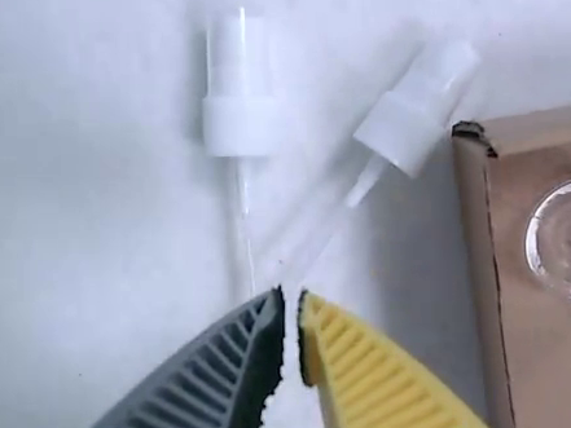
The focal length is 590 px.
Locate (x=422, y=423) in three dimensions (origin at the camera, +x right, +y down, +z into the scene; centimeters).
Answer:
(2.2, 3.4, 9.6)

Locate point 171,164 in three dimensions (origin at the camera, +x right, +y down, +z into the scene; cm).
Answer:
(-3.5, -1.5, 18.1)

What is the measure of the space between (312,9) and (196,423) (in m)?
0.118

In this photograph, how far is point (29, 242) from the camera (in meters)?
0.191

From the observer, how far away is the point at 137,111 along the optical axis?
0.178m

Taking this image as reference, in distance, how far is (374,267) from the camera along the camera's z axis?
0.184 metres

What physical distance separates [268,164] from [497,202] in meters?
0.070

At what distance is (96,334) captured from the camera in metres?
0.197

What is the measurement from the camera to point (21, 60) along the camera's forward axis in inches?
6.96

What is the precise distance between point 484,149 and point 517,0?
44 millimetres

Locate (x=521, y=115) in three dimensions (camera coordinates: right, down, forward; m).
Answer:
(0.069, -0.029, 0.170)

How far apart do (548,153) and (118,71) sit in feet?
0.423

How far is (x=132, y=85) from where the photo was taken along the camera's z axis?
176 millimetres

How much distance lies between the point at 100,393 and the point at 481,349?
12.7 cm

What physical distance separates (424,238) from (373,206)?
19mm

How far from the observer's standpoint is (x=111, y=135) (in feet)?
0.591

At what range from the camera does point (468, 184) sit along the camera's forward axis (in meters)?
0.168

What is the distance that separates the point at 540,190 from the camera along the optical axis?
175mm
